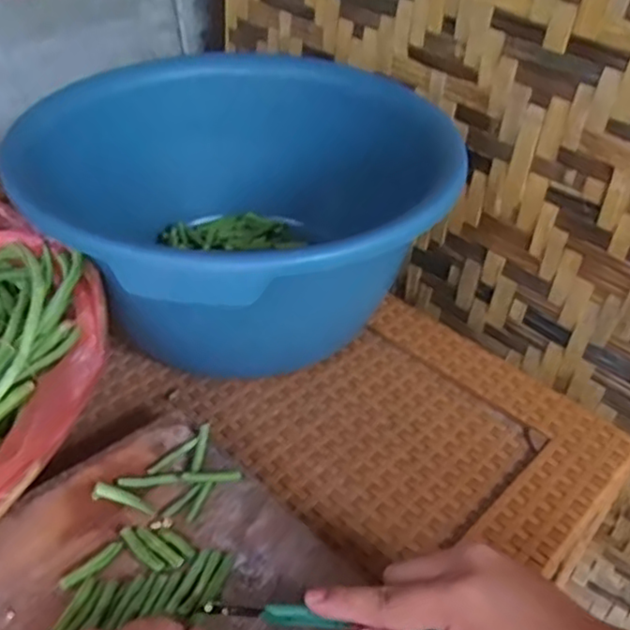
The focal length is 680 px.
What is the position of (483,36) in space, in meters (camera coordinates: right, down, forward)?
(0.170, -0.281, 0.683)

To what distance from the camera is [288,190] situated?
796 millimetres

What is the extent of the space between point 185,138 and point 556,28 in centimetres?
39.1

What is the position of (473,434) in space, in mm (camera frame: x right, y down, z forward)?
(140, 105, 594)

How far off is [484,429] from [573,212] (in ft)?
0.832

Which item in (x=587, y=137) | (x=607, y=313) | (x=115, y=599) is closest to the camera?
(x=115, y=599)

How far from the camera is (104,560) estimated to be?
44.6 centimetres

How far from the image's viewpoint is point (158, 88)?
2.312 ft

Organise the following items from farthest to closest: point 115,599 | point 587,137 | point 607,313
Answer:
point 607,313
point 587,137
point 115,599

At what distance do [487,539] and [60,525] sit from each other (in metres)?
0.305

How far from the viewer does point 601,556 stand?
908 millimetres

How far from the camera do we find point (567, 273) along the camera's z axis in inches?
28.65

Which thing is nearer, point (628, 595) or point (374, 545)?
point (374, 545)

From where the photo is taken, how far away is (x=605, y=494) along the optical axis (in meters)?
0.546

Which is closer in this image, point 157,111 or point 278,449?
point 278,449

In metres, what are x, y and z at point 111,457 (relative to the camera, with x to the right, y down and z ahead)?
(-0.151, 0.105, 0.503)

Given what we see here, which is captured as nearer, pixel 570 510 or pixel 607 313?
pixel 570 510

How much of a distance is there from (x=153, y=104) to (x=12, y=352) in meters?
0.348

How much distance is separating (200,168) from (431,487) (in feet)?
1.445

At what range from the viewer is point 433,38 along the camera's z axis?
28.70 inches

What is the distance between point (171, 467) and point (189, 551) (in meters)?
0.077

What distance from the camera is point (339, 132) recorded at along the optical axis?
2.436ft

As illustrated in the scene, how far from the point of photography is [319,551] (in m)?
0.451
